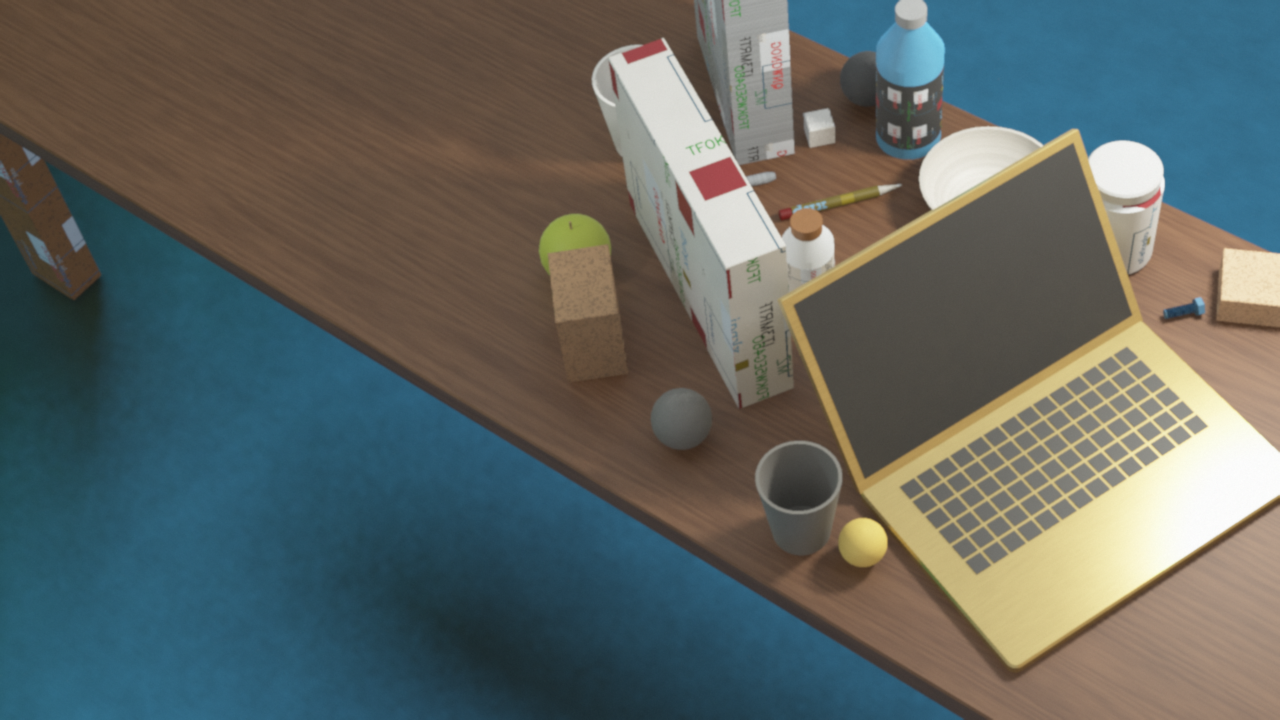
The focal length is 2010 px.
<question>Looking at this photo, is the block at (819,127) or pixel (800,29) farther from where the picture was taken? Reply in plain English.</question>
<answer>Pixel (800,29) is deeper.</answer>
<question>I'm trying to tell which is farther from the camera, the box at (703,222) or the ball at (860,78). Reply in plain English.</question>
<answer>The ball is the farther one.</answer>
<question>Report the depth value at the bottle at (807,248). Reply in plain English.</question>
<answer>It's roughly 6.2 feet from the lens.</answer>
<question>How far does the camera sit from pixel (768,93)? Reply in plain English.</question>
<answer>It's 6.5 feet away.</answer>
